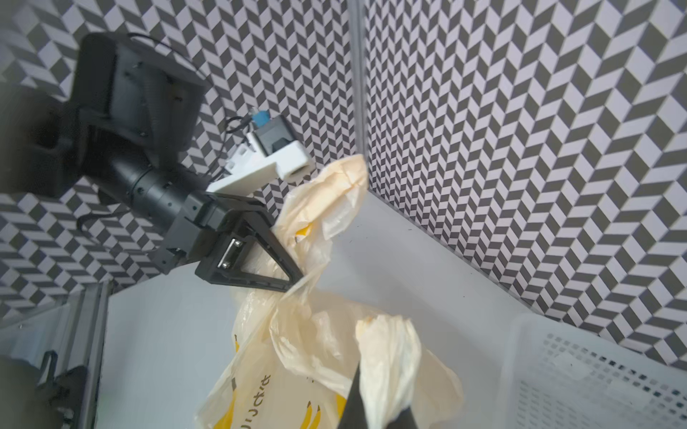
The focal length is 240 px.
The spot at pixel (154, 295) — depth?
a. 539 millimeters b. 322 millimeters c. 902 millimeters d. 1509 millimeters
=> a
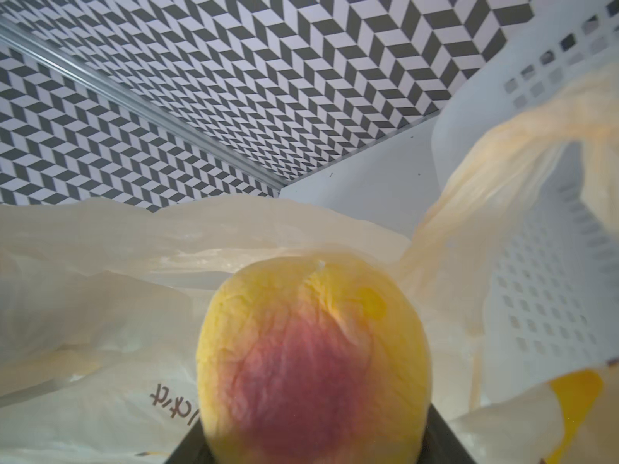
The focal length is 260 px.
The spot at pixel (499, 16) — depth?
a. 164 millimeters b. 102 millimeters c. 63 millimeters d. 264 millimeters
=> d
